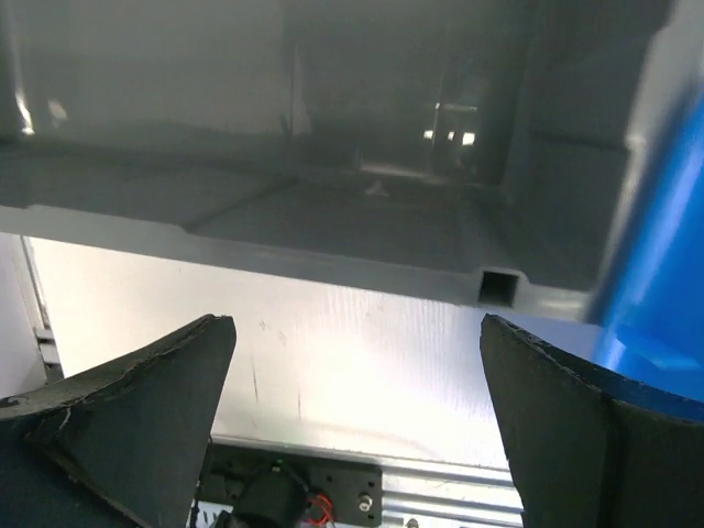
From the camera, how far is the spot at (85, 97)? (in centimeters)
33.7 cm
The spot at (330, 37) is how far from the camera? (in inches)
11.5 in
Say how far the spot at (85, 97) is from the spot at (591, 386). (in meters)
0.395 m
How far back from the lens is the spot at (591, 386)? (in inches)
3.2 in
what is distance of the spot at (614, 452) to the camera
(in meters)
0.069 m
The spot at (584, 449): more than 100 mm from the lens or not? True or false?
false
